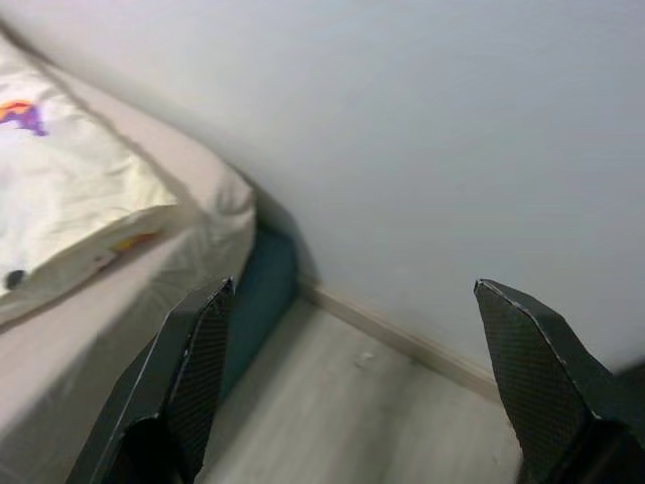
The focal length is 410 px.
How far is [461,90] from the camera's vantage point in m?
0.342

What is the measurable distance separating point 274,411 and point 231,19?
0.649 metres

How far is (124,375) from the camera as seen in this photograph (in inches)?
2.83

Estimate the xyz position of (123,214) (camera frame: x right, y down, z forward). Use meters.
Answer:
(-0.207, -0.027, 0.424)

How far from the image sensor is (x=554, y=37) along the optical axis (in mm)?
276

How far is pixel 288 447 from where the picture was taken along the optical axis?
0.737m

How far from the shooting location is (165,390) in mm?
68

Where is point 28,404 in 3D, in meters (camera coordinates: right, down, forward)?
(-0.269, 0.150, 0.376)

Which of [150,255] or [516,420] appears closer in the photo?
[516,420]

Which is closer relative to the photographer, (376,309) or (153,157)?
(153,157)

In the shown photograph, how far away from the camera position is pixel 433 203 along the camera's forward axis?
0.456 m

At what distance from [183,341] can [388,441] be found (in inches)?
30.18

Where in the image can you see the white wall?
(402, 132)

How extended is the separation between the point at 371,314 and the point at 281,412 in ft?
0.815

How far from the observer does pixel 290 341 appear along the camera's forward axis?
0.828m

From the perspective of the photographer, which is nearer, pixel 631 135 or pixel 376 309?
pixel 631 135

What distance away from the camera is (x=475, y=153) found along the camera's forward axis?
38.1cm

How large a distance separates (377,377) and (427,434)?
131 millimetres
